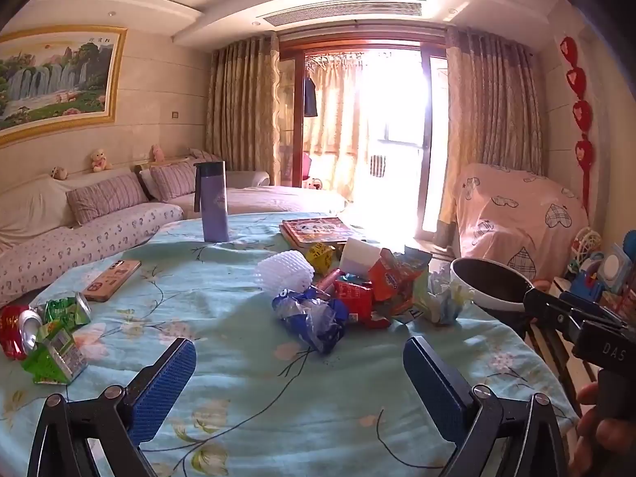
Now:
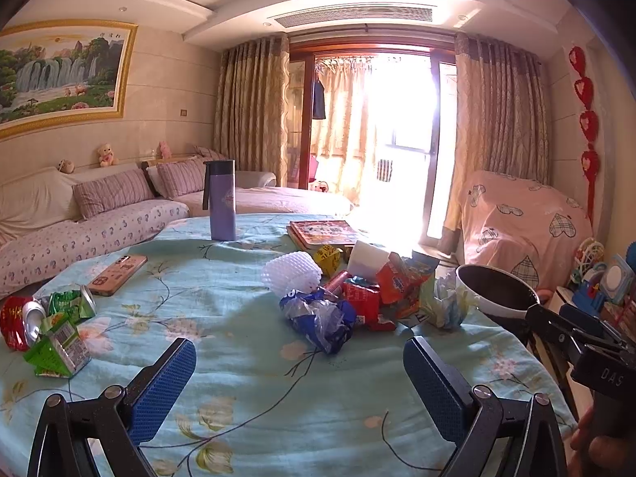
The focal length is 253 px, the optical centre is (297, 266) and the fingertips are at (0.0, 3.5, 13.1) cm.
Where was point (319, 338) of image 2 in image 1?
[312, 337]
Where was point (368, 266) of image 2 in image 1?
[359, 263]
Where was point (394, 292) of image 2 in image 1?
[387, 288]
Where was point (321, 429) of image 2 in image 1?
[315, 430]
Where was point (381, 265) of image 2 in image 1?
[373, 261]
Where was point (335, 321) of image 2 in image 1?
[327, 319]
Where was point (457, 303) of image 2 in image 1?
[452, 298]
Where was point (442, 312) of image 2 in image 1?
[437, 308]
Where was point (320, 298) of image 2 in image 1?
[312, 297]
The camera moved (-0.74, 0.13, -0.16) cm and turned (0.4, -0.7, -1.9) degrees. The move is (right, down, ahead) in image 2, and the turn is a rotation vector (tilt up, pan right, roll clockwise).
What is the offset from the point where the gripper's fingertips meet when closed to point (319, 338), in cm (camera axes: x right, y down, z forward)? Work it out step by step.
In image 1: (312, 337)
Lens distortion: small
With the camera's turn undone = (312, 337) rotated by (-0.4, 0.7, 1.9) degrees = (313, 339)
Disparity in x = 313 - 319 = -6 px, too small to triangulate
Depth by eye ≈ 25.1 cm
Right of the camera ≈ 2.3 cm
Down from the camera ≈ 7.4 cm
From the fingertips = (right, down, depth) - fingertips = (2.3, 7.4, 25.1) - (0.0, 3.5, 13.1) = (2.3, 3.9, 12.0) cm
Between the fingers? no
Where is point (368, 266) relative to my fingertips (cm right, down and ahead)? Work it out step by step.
In image 1: (359, 263)
Lens distortion: small
With the camera's turn undone = (359, 263) rotated by (-0.4, 0.7, 1.9) degrees = (362, 267)
Disparity in x = 362 - 368 = -6 px, too small to triangulate
Depth by eye ≈ 34.8 cm
Right of the camera ≈ 10.0 cm
Down from the camera ≈ 0.0 cm
From the fingertips = (right, down, depth) - fingertips = (10.0, 0.0, 34.8) - (0.0, 3.5, 13.1) = (10.0, -3.5, 21.7) cm
Between the fingers? no
